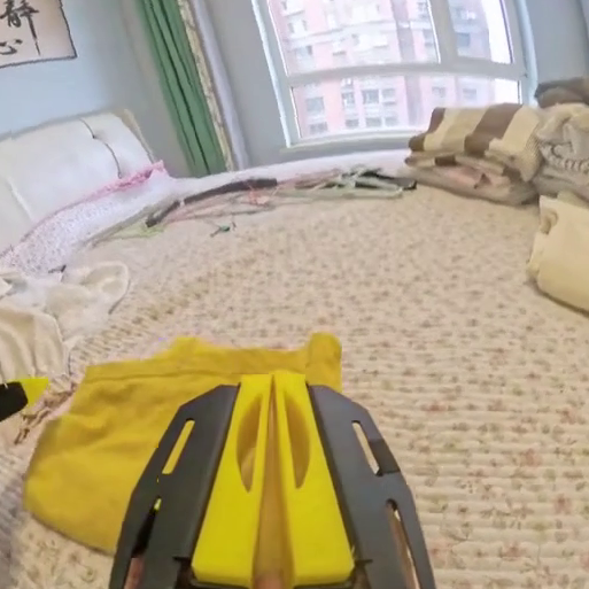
Where along the depth axis is the surface at (532, 201), counting from the camera (cm)? Roughly is fine. Tell me briefly.
The depth is 74 centimetres.

Where along the depth axis is the surface at (233, 150), counting from the camera (cm)? Roughly is fine. Tell me briefly.
The depth is 238 centimetres.

Where along the depth axis is the surface at (114, 144), counting from the camera (cm)? Roughly is fine. Tell me briefly.
The depth is 170 centimetres.

Where along the depth axis is the surface at (502, 203), counting from the camera (cm)? Roughly is fine. Tell me briefly.
The depth is 74 centimetres.

Where along the depth axis is the surface at (339, 196), counting from the camera (cm)? Roughly is fine. Tell me briefly.
The depth is 94 centimetres.

Where along the depth axis is the surface at (56, 155), counting from the camera (cm)? Roughly is fine. Tell me briefly.
The depth is 133 centimetres.

